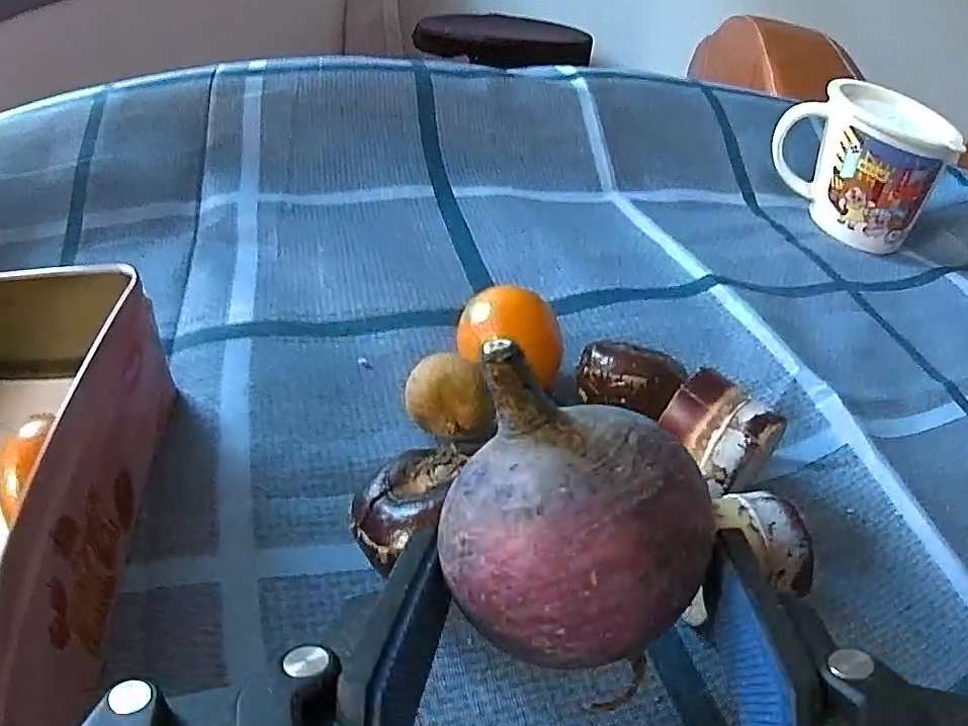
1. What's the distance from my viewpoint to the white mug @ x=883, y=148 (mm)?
Estimated at 329 mm.
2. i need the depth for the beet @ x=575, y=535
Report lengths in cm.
I'd say 9.0 cm.
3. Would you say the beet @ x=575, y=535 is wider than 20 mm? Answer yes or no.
Yes
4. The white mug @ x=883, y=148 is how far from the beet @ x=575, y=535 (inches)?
approx 13.7 in
